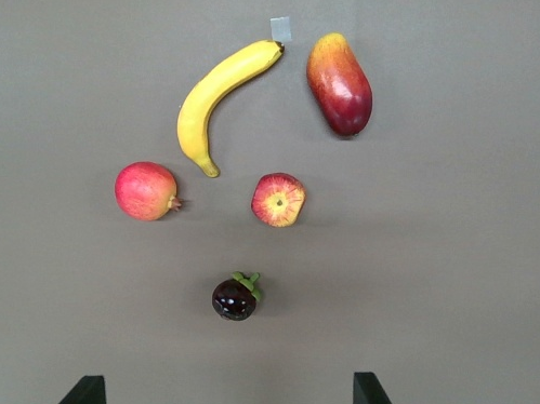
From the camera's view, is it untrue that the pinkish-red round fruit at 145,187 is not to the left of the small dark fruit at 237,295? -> yes
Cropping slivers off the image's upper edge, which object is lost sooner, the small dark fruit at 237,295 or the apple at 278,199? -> the apple
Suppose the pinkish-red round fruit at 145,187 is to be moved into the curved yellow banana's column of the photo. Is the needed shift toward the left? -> no
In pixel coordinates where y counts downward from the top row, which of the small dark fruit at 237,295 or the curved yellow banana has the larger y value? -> the small dark fruit
